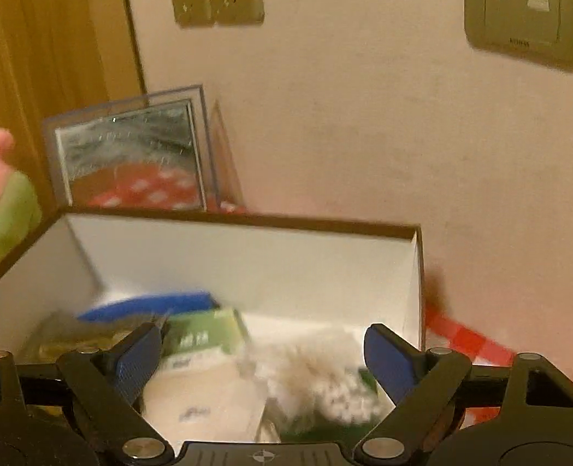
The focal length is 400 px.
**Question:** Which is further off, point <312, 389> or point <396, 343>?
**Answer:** The farther one is point <312, 389>.

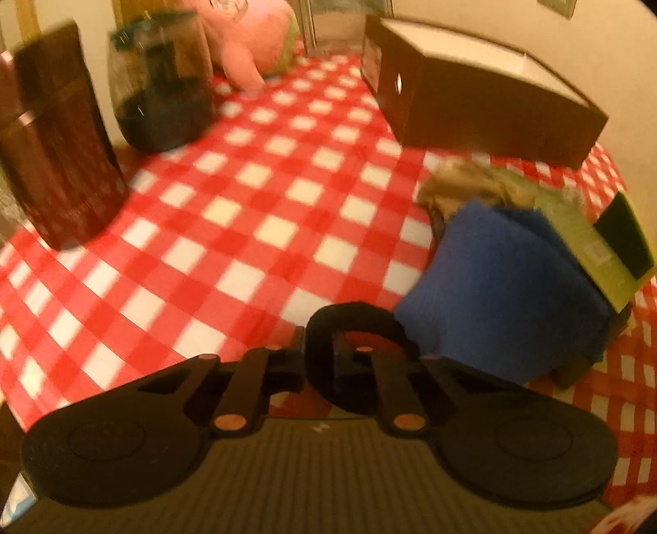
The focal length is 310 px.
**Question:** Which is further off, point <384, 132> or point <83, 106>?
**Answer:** The farther one is point <384, 132>.

